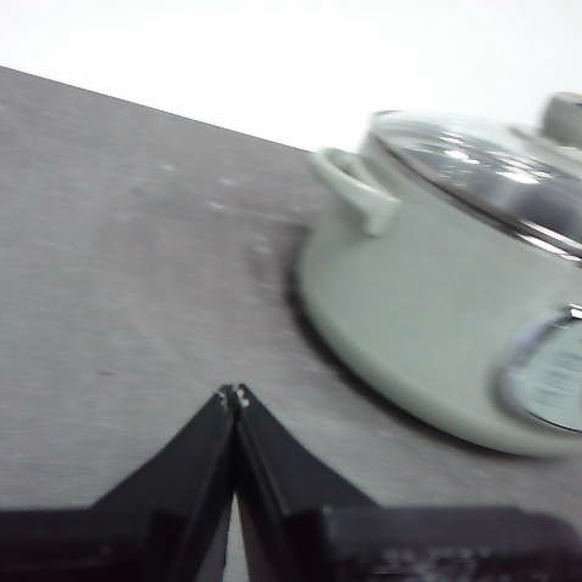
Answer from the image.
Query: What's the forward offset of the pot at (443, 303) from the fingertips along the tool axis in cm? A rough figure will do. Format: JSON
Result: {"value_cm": 16}
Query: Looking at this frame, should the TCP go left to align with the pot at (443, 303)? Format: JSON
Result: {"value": false}
